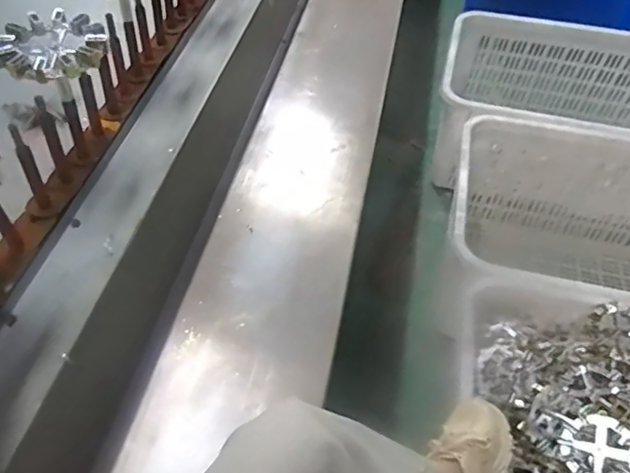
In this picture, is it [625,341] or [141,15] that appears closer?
[141,15]

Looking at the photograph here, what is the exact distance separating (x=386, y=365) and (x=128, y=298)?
87.4 centimetres

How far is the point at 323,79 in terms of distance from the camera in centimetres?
122.3

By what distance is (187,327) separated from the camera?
2.531ft

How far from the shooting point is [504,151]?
1.611 metres

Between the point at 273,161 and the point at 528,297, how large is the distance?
667mm

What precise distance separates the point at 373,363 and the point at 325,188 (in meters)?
0.631

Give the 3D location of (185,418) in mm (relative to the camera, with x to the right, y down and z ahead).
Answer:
(-177, 248, 686)

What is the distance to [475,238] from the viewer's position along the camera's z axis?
181.8 centimetres

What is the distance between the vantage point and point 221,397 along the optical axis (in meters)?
0.708

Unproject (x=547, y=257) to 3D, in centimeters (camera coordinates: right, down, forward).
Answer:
(76.2, 7.2, 180.8)

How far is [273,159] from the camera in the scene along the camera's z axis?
1034 millimetres

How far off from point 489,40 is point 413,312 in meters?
0.998

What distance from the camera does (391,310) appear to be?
144.7 centimetres

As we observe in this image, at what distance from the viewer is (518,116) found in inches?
62.83

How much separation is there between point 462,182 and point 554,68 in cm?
87.0

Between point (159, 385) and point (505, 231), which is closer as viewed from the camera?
point (159, 385)

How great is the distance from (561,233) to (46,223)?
1583mm

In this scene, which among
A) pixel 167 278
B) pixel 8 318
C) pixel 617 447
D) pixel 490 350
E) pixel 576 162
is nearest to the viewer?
pixel 8 318

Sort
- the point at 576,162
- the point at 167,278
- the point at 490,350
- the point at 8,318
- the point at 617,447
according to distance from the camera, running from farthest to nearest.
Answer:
the point at 576,162 → the point at 490,350 → the point at 617,447 → the point at 167,278 → the point at 8,318

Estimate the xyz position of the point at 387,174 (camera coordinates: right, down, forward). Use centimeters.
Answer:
(21.6, -18.6, 161.8)

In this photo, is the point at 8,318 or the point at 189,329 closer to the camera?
the point at 8,318

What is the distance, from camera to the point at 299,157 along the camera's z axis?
104.8 centimetres
